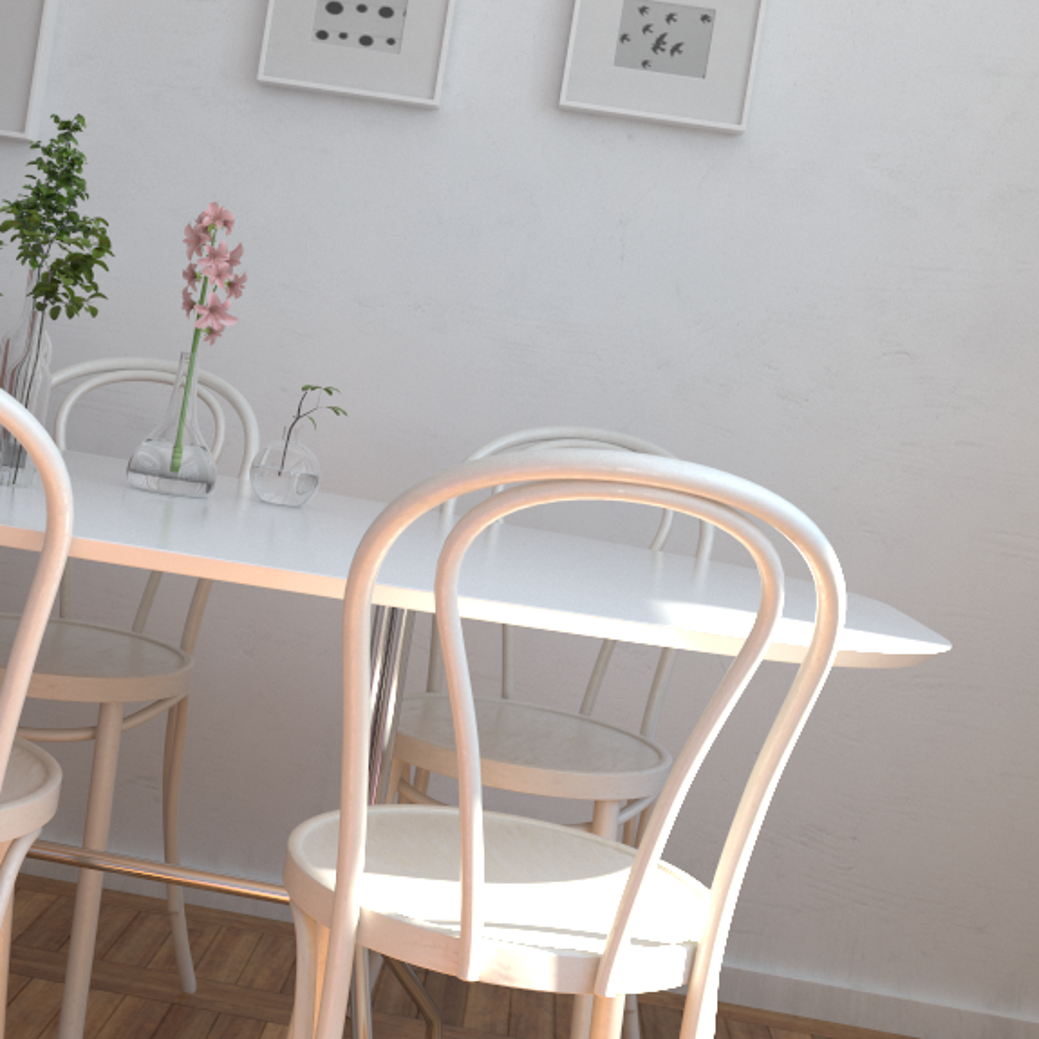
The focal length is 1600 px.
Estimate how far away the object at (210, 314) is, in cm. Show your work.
Edges: (214, 202), (167, 494)
Actual size ≈ 34.9 cm
Apparent size = √((214 - 167)² + (494 - 202)²) = 296 px
Depth = focal length · actual size / apparent size = 1600 · 34.9 / 296 = 188.6 cm
